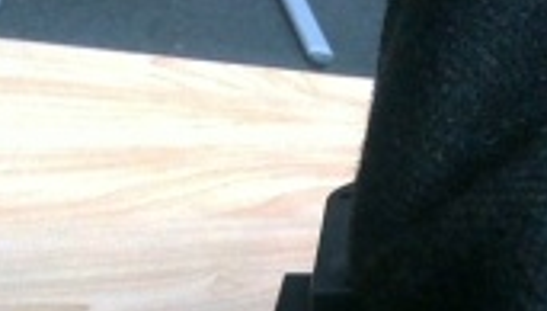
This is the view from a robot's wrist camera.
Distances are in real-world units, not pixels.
Prompt: How long would a straight line from pixel (151,248) to pixel (494,306) be? A rough figure will do. Spell it out.
Response: Three hundred thirty-two millimetres.

Prompt: Now find how far pixel (107,24) is from pixel (523,78). A rough figure will do. Spell it out.
Response: One thousand four hundred eighty-three millimetres.

Prompt: farther from camera: pixel (107,24) than pixel (151,248)? Write 1 for yes and 0 for no.
Response: 1

Prompt: Pixel (292,299) is how far from pixel (132,174)? A rough figure will do. Spell it out.
Response: Three hundred thirty-two millimetres.

Prompt: Let me know how far beyond pixel (292,299) pixel (132,174) sits along the viewing direction. A rough figure will do. Spell it out.
Response: Three hundred twenty-two millimetres.

